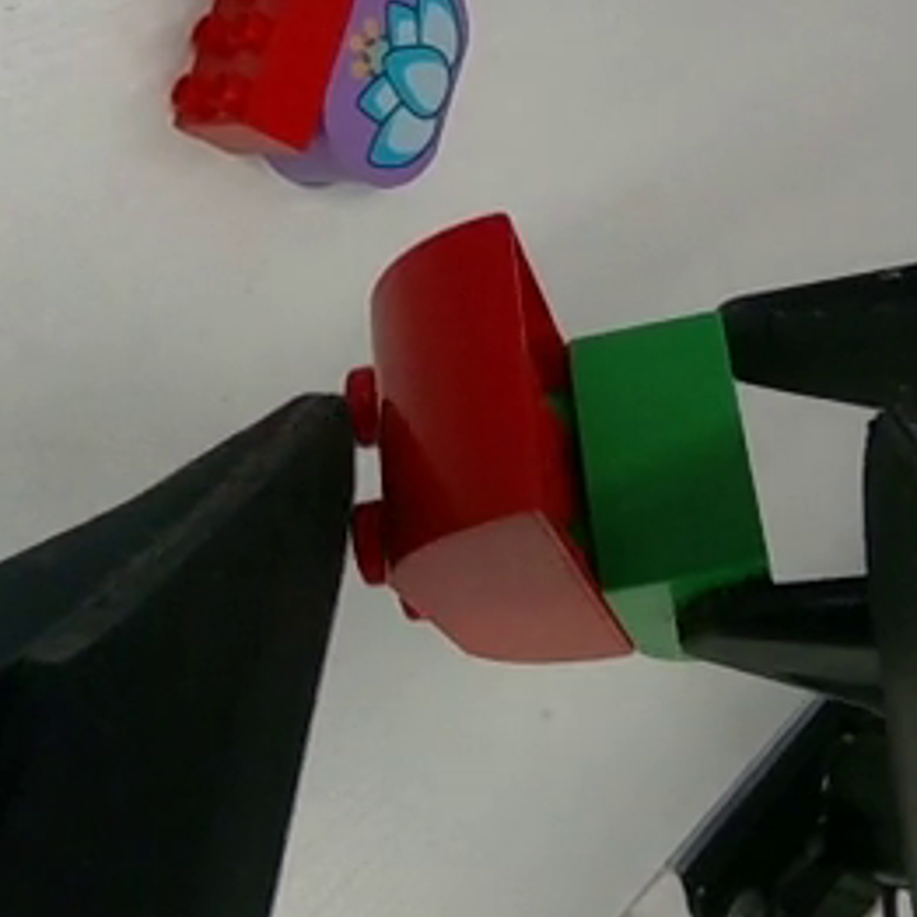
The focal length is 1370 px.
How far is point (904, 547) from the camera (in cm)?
12.3
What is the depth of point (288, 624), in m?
0.124
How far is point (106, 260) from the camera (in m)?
0.324
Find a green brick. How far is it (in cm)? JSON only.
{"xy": [673, 512], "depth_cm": 15.2}
